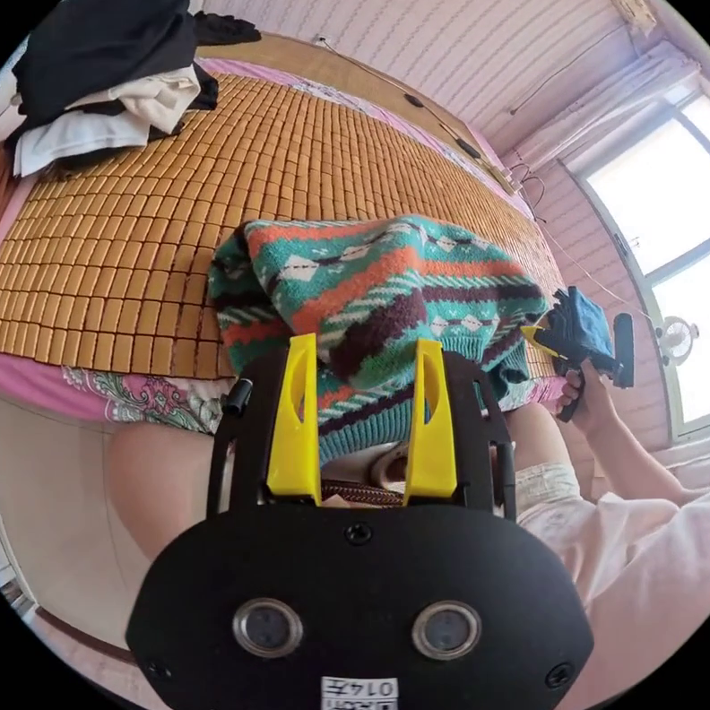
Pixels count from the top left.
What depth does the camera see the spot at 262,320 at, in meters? It's 0.257 m away.
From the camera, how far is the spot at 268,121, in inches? I'd say 15.4 in.
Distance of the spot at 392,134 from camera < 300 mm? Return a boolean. False
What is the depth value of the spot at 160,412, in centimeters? Roughly 22.5 cm.
